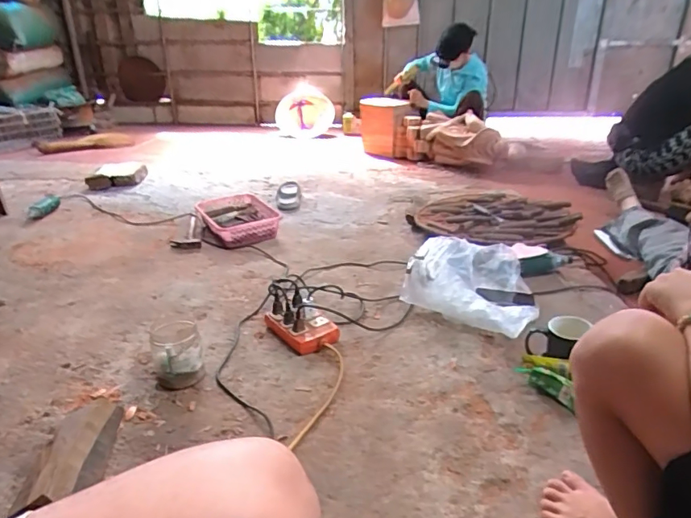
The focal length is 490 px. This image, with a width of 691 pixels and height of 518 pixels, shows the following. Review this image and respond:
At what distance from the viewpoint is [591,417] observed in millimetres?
497

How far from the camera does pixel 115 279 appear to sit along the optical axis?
1319 mm

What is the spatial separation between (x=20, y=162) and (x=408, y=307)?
196.7cm

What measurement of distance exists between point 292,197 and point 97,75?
1.387 metres

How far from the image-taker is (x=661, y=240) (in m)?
1.310

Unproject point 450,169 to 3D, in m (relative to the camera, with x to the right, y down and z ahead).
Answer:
(0.486, -0.416, 2.251)

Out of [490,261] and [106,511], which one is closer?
[106,511]

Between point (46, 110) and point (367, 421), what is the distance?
2.261m

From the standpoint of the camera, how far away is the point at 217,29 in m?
2.208

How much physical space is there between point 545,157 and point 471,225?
104.2 centimetres

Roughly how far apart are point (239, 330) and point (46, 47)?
6.806 ft

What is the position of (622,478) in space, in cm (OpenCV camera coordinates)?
(28.6, 22.7, 50.2)

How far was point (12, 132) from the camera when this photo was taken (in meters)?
2.248

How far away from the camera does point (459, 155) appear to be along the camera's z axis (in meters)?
2.186

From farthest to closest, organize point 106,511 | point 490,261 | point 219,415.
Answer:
point 490,261 > point 219,415 > point 106,511

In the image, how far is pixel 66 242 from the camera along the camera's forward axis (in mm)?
1493

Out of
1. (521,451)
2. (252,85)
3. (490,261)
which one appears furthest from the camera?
(252,85)

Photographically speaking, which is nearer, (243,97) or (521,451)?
(521,451)

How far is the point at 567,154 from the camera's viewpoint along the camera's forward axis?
2261mm

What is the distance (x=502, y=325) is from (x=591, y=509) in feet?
1.434

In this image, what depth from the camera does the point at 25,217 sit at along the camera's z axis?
1.646 meters

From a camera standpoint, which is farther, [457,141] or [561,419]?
[457,141]

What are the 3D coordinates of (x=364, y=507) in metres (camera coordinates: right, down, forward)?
(0.027, 0.356, 0.698)
